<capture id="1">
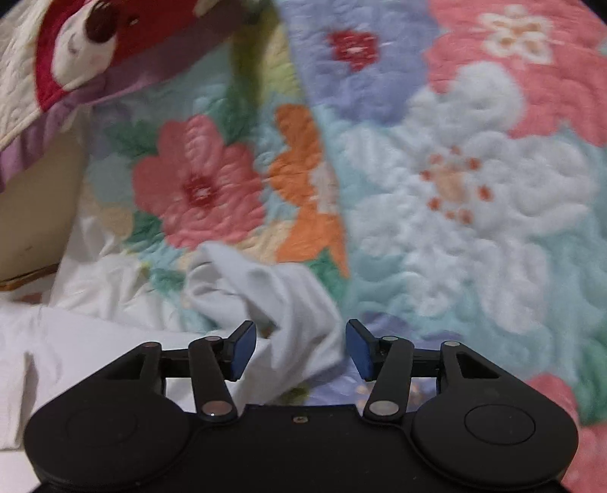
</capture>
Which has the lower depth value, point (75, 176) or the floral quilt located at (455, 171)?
the floral quilt located at (455, 171)

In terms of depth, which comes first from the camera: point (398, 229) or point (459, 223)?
point (459, 223)

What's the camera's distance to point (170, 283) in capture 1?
28.0 centimetres

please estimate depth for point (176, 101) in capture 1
23.6 centimetres

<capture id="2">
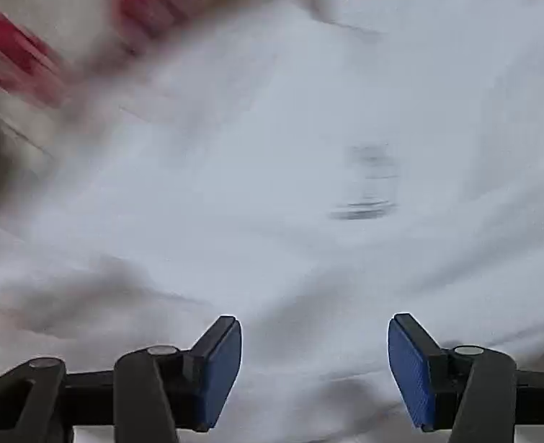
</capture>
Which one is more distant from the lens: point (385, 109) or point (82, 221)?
point (82, 221)

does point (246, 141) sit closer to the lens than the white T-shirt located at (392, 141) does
no

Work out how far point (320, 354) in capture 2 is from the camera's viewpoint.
24.4 centimetres

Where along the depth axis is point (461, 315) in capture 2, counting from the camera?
20.7 centimetres

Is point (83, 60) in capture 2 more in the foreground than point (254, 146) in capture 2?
no

